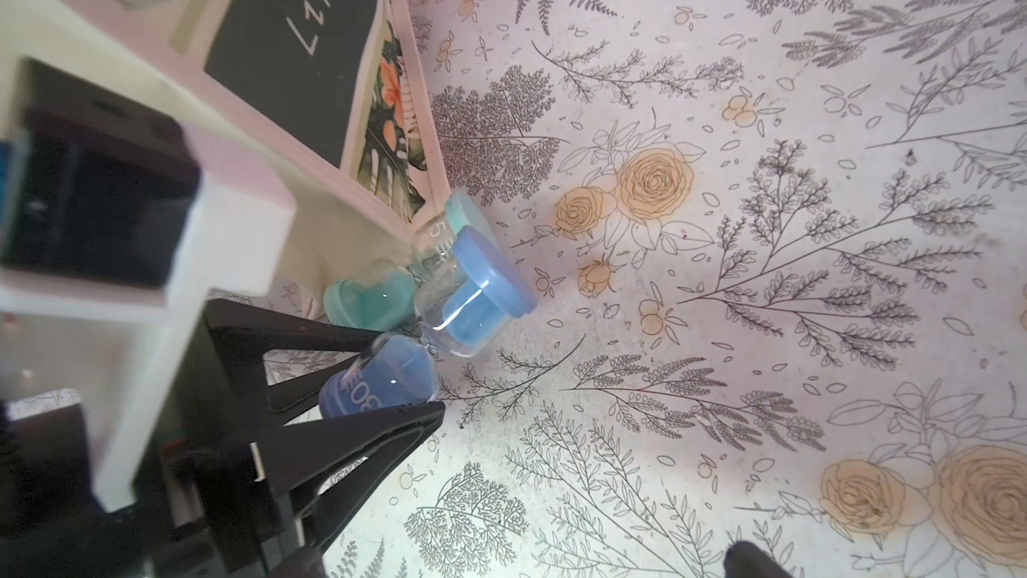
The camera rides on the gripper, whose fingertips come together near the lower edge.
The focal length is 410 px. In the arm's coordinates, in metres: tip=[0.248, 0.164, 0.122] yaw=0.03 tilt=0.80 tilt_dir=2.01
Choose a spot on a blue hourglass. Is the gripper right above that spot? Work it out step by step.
Blue hourglass: pixel (478, 297)
Going straight down, the gripper lands at: (614, 511)
Gap right in the image ~ -0.051 m
Gap up in the image ~ 0.092 m
Image right, in the arm's axes = (cos(yaw), sin(yaw)) = (cos(0.03), sin(0.03)) = (1.000, 0.030)
Image up, in the arm's axes = (-sin(yaw), cos(yaw)) = (-0.030, 1.000)
Move = gap right * image right + gap up * image up = -0.051 * (1.000, 0.030) + 0.092 * (-0.030, 1.000) = (-0.054, 0.090) m
New position = tip + move = (0.248, 0.164) + (-0.054, 0.090) = (0.194, 0.254) m
Distance to move = sqrt((-0.054)**2 + 0.090**2) = 0.105 m
Lined up (within 0.02 m)? 0.105 >= 0.02, so no
